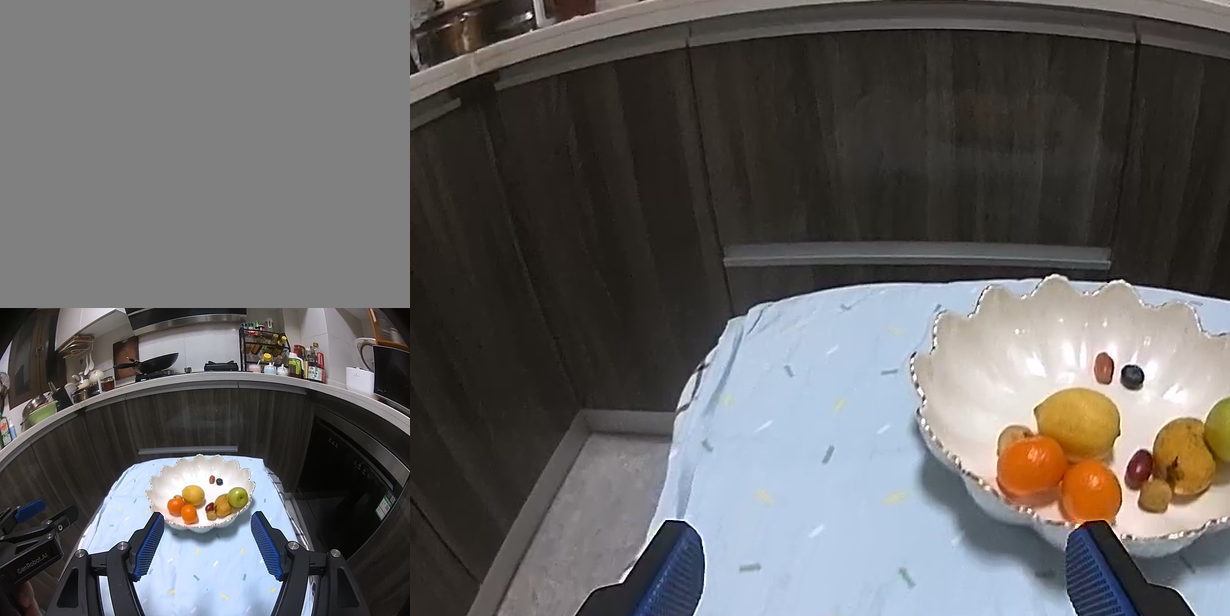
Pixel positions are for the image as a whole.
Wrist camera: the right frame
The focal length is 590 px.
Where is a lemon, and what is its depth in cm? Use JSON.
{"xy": [1076, 424], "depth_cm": 38.8}
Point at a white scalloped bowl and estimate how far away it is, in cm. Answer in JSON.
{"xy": [988, 365], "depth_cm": 48.2}
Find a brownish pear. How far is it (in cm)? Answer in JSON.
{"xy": [1184, 455], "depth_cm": 36.7}
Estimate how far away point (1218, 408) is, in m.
0.36
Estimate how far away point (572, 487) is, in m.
1.03
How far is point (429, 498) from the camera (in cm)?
65.2
